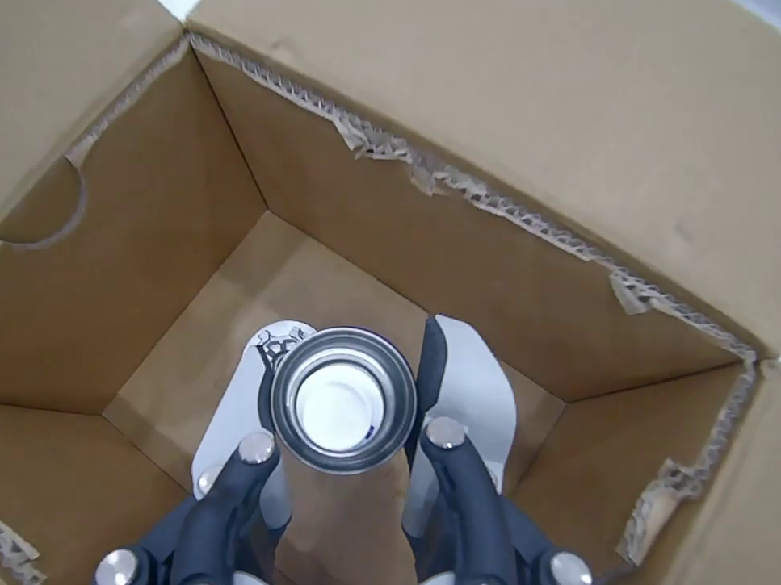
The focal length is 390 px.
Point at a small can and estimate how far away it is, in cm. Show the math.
Position in the image: (342, 394)
Edge pixels: (343, 327), (343, 474)
Apparent size = 474 − 327 = 147 px
Real size ≈ 3.9 cm
Distance from the camera = focal length × real size ÷ apparent size = 390 × 3.9 ÷ 147 = 10.3 cm
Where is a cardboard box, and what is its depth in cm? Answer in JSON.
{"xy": [497, 119], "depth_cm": 16.1}
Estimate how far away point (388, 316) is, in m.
0.30
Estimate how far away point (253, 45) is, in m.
0.18
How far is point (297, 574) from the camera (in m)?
0.27
